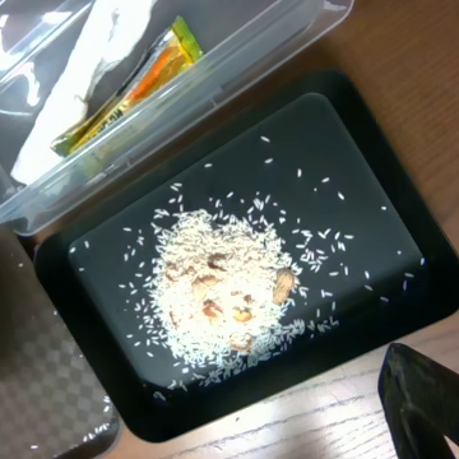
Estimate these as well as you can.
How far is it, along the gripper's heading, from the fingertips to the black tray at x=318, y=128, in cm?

Around 23.6 centimetres.

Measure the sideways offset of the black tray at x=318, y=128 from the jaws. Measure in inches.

4.2 inches right.

